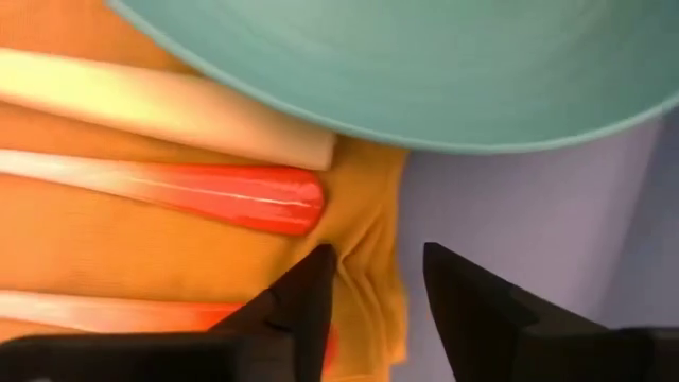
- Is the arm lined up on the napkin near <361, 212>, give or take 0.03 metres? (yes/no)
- yes
